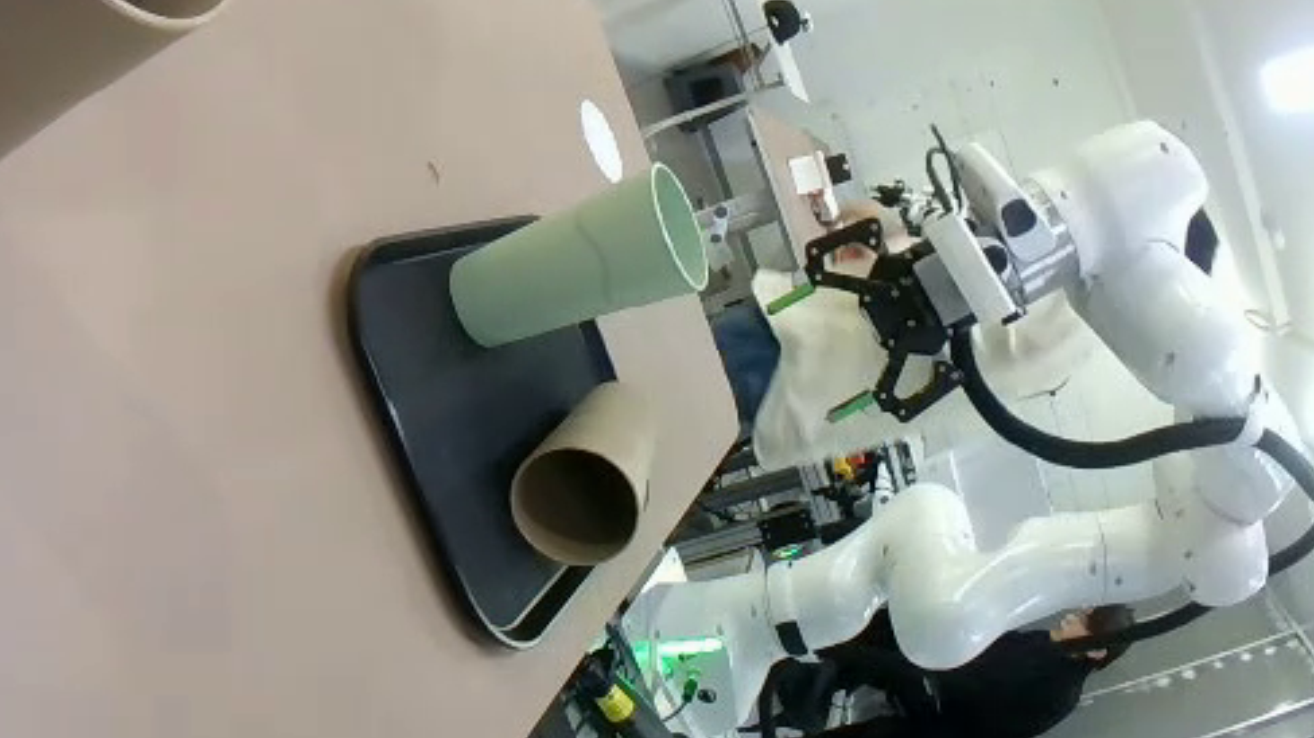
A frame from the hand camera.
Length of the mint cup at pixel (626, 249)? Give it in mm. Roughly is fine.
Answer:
173 millimeters
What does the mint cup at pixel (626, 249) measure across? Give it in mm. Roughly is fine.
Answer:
73 millimeters
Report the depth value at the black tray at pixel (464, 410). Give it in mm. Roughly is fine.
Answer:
610 millimeters
